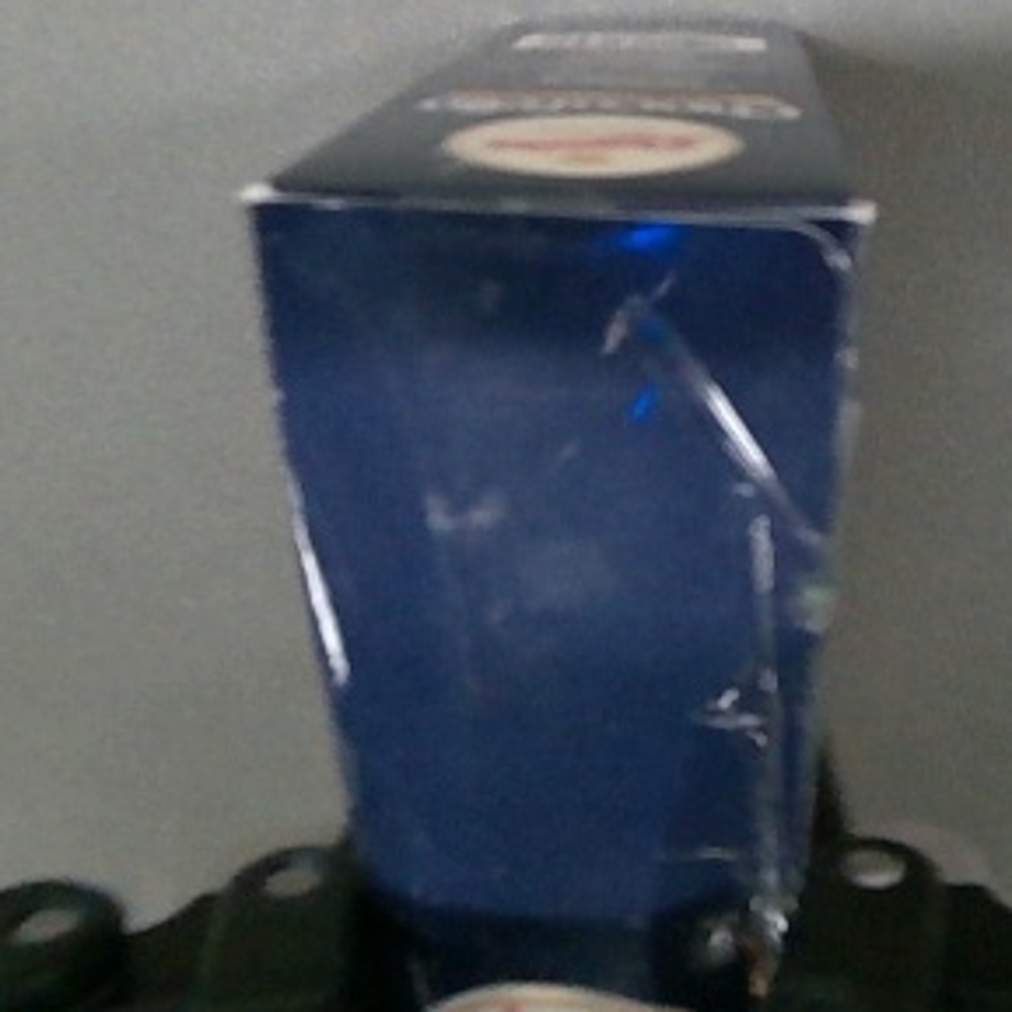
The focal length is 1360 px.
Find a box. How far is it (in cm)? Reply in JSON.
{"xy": [558, 285], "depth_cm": 8.8}
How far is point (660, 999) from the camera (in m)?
0.109
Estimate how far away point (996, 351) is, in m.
0.181
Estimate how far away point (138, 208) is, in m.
0.180
